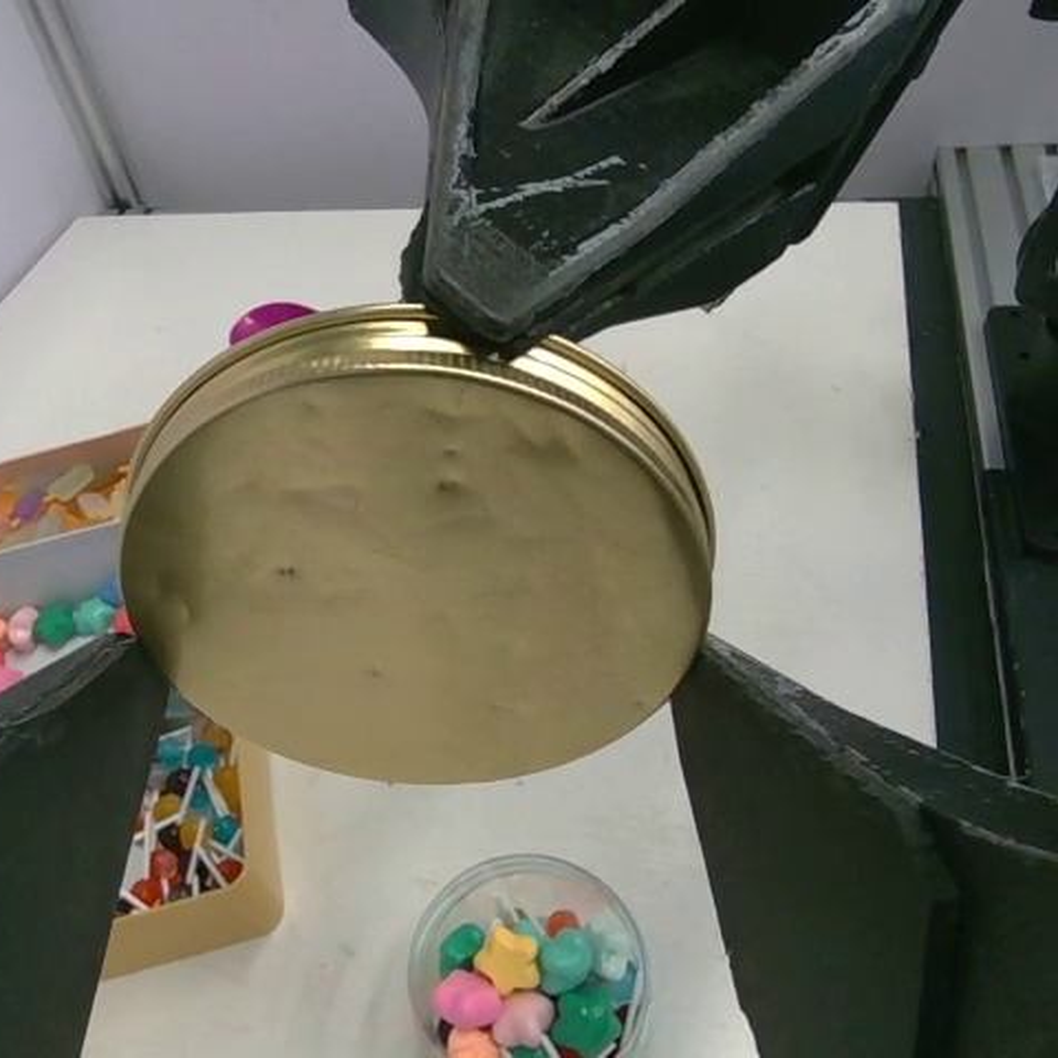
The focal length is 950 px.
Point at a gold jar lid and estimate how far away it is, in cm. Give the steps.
Position in the image: (417, 538)
Edges: (129, 506), (710, 585)
Size in pixels = sqrt((710 - 129)^2 + (585 - 506)^2) = 586 px
Real size ≈ 7.6 cm
Distance = focal length * real size / size in pixels = 950 * 7.6 / 586 = 12.3 cm
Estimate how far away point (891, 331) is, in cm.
59.9
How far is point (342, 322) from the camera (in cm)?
11.3
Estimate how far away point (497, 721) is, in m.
0.142
